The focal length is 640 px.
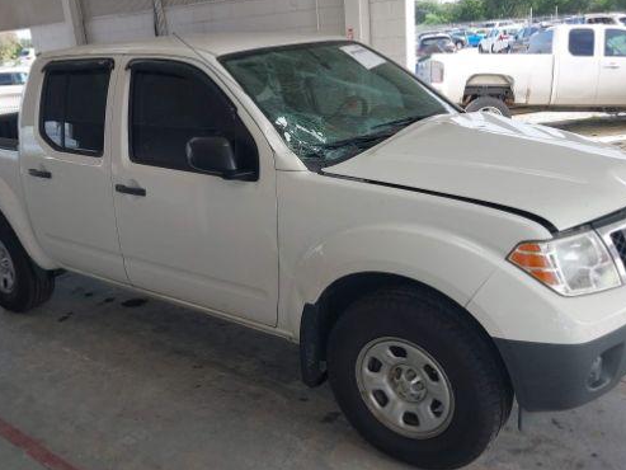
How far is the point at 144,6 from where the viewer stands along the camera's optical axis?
41.7 ft

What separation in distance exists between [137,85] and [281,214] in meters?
1.17

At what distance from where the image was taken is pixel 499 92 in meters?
10.6

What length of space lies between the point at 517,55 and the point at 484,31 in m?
21.7

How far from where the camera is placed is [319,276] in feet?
9.02

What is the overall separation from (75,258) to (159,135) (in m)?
1.18

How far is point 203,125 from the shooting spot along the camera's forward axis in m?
3.13

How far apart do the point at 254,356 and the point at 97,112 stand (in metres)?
1.68

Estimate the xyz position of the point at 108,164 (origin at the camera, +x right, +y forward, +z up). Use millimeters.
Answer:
(-1112, 3466, 383)

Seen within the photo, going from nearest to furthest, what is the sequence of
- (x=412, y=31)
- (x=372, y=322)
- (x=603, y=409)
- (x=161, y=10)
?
(x=372, y=322) < (x=603, y=409) < (x=412, y=31) < (x=161, y=10)

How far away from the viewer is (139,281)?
3617mm

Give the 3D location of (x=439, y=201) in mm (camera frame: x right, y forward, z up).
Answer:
(480, 2443, 127)

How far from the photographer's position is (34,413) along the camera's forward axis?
338 centimetres

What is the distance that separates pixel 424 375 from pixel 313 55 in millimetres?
1873

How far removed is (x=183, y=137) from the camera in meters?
3.20

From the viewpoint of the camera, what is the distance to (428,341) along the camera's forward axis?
2.49m

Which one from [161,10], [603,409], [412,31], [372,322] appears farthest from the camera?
[161,10]

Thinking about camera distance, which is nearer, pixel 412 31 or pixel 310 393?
pixel 310 393

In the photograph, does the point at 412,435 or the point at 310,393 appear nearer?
the point at 412,435

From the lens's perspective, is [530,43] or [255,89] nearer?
[255,89]

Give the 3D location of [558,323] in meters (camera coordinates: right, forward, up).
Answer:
(0.84, 2.22, -0.30)

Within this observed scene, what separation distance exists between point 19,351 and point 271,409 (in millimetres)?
1883

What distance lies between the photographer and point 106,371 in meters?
3.78
